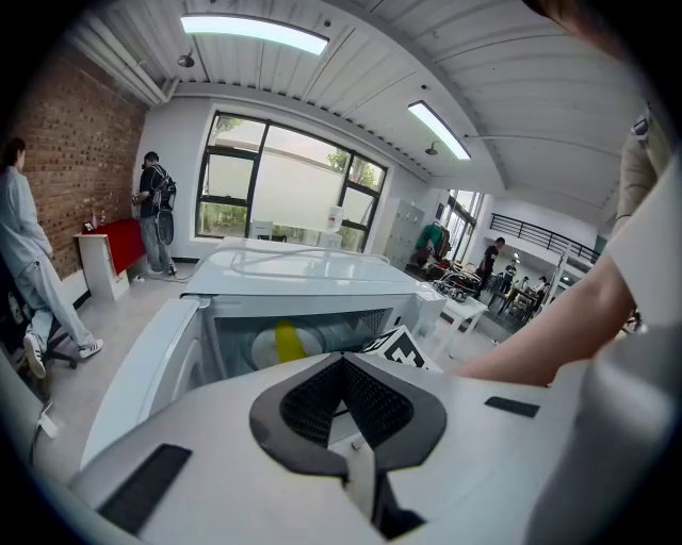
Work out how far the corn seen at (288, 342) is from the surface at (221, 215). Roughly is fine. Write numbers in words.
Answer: three hundred four centimetres
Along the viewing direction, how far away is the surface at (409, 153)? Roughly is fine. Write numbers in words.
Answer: two hundred seventy-four centimetres
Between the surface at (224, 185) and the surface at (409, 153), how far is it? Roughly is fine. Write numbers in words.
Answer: three hundred sixty centimetres
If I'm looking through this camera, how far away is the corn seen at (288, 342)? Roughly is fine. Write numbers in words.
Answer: thirty-seven centimetres
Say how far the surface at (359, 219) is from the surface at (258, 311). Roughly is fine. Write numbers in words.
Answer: three hundred seventy-three centimetres
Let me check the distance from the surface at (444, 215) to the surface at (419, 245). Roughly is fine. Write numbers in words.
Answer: one hundred forty-nine centimetres
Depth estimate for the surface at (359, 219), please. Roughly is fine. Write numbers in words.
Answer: three hundred sixty-two centimetres
